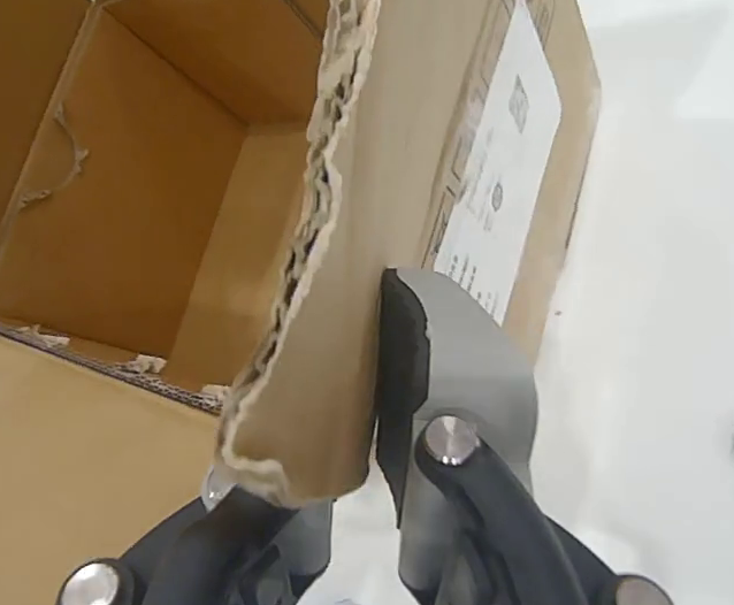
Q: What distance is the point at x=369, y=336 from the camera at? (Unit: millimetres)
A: 102 mm
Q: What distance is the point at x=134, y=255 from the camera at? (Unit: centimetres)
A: 40.9 cm
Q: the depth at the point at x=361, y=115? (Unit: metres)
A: 0.092 m
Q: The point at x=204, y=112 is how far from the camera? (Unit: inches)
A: 17.4 in
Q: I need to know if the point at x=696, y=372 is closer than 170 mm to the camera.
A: No
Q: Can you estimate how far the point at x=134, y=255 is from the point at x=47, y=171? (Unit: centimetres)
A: 8.2 cm
